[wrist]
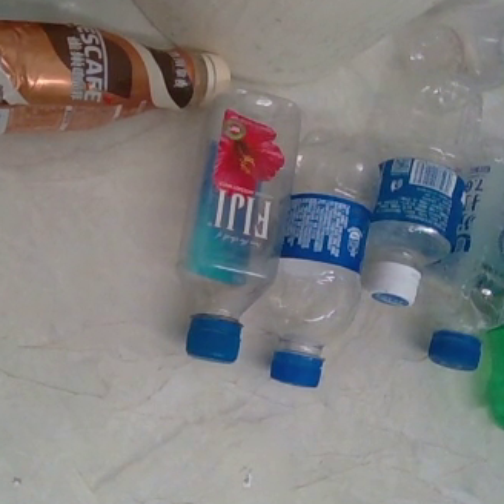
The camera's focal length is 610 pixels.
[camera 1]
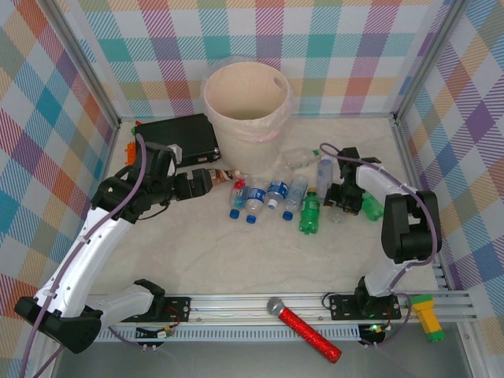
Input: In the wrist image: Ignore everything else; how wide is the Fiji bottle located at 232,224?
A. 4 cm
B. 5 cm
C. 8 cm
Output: B
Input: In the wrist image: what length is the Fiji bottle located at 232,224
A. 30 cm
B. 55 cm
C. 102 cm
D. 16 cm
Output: D
